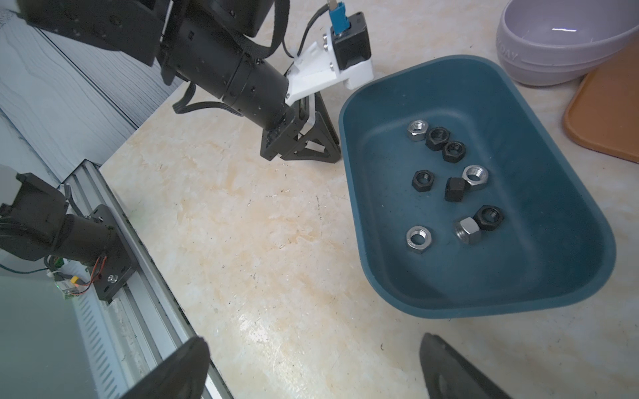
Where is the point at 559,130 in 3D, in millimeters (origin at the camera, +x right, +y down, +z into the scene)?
(258, -81, 236)

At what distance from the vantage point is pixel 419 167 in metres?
0.268

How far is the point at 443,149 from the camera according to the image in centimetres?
25.9

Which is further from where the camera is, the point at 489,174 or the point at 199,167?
the point at 199,167

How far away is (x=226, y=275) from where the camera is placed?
0.982 feet

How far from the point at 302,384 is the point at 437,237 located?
0.636ft

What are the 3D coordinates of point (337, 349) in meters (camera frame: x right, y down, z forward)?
(0.023, 0.128, 0.224)

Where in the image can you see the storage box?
(366, 206)

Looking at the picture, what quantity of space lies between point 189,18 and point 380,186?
233mm

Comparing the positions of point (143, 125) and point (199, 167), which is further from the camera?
point (143, 125)

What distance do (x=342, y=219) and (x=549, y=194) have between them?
186 millimetres

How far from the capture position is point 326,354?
0.225 m

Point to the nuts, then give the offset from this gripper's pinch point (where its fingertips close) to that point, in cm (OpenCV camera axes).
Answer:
(455, 188), offset (14.1, -7.3, 13.1)

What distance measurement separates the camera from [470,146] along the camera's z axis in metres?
0.259

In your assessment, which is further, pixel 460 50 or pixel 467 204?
pixel 460 50

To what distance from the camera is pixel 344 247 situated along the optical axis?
0.858 ft

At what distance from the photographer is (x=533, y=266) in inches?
7.75

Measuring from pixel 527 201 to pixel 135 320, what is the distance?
48.6 centimetres

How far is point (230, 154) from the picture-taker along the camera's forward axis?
39.3 centimetres
